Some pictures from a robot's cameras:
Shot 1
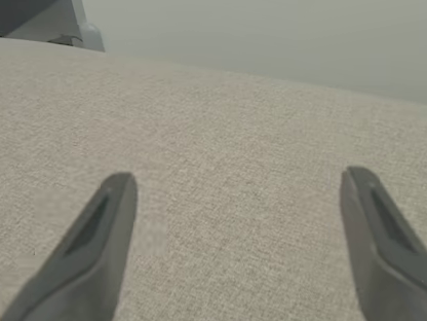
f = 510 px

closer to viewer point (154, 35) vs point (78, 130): Point (78, 130)
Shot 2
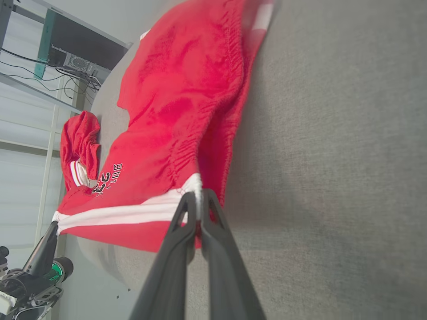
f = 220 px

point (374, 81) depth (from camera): 14 cm
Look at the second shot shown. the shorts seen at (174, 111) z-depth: 22 cm
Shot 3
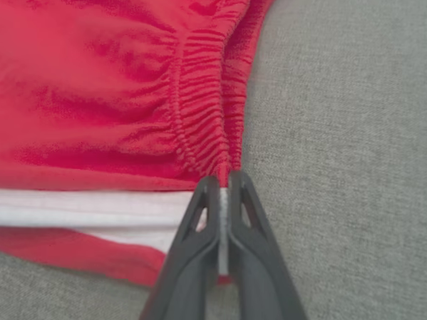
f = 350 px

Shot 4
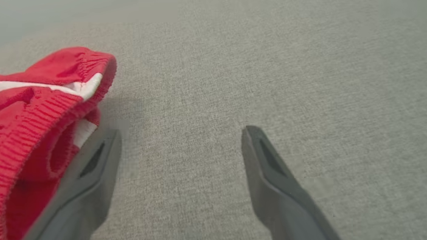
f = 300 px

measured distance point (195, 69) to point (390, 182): 13 cm
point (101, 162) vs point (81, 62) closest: Point (101, 162)
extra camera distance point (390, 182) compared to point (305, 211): 7 cm
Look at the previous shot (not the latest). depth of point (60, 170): 14 cm
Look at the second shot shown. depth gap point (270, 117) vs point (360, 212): 4 cm
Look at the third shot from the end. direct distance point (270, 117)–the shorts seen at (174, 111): 10 cm
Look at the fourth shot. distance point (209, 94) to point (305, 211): 13 cm
